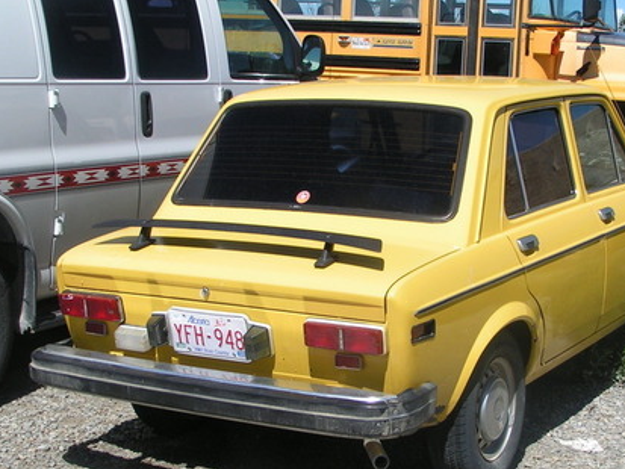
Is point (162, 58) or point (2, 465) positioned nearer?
point (2, 465)

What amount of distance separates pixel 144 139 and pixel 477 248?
265cm

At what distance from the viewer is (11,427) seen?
521 centimetres

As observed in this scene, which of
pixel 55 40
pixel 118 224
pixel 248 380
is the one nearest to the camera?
pixel 248 380

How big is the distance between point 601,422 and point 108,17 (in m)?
3.46

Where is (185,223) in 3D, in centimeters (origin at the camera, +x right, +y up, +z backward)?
(-53, 5, -444)

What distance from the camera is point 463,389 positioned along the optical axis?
407 centimetres

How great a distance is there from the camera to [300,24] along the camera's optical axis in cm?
1033

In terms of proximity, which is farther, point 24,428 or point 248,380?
point 24,428

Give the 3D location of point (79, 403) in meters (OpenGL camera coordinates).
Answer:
(-1.21, -0.88, -5.56)

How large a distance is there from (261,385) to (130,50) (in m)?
2.89

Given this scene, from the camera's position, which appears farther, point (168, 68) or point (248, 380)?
point (168, 68)

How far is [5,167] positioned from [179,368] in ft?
5.86

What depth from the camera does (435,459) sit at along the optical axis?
4.24 m

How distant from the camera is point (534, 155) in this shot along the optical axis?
483cm

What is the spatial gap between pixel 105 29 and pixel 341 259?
2.65 meters

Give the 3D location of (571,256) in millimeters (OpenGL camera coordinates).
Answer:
(1181, -100, -4819)

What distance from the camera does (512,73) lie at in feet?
31.4

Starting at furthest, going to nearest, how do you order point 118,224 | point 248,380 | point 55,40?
point 55,40 > point 118,224 > point 248,380

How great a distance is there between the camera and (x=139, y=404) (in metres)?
4.49

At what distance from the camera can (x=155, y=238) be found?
4489 millimetres

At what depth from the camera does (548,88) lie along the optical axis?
17.0ft

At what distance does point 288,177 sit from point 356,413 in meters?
1.35
